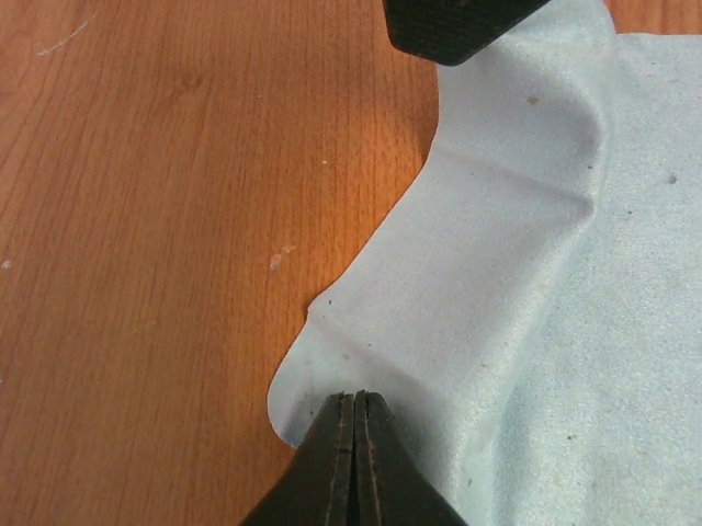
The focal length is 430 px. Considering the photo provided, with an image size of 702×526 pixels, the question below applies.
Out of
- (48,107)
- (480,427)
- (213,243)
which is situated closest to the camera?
(480,427)

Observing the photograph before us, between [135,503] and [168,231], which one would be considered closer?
[135,503]

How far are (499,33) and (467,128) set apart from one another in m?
0.04

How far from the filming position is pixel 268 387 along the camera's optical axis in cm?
10.5

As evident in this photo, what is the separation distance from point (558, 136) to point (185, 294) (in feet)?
0.34

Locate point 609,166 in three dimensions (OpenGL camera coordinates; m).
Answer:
(0.064, 0.024, -0.103)

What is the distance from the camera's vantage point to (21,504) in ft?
0.35

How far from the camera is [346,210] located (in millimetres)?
116

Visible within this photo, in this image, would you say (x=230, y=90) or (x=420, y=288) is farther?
(x=230, y=90)

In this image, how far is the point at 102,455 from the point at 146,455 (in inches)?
0.47

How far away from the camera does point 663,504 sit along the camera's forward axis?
8.5cm

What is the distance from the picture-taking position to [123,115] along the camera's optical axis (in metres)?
0.14

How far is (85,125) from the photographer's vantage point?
0.459 ft

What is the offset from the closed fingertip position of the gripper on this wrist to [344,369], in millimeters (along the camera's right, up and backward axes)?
(-2, 10, -6)

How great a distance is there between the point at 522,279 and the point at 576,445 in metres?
0.04

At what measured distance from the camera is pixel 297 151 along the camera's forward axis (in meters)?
0.12

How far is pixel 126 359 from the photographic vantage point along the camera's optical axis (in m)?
0.11

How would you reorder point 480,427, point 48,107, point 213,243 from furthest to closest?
point 48,107 → point 213,243 → point 480,427

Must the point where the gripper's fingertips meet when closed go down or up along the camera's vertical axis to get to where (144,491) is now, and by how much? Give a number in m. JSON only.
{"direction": "down", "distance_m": 0.020}

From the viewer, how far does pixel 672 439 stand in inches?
3.47

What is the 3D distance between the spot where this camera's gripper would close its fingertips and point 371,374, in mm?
11

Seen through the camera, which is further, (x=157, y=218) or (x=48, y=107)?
(x=48, y=107)

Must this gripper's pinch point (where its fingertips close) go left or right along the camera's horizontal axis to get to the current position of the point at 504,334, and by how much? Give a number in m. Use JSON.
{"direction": "right", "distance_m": 0.034}

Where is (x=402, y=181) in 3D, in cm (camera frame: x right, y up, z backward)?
(1.5, 2.2, -11.6)

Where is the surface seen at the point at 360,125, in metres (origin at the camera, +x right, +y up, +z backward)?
(0.004, 0.040, -0.123)

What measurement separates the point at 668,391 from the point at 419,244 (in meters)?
0.06

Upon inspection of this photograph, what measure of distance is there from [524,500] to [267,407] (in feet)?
0.20
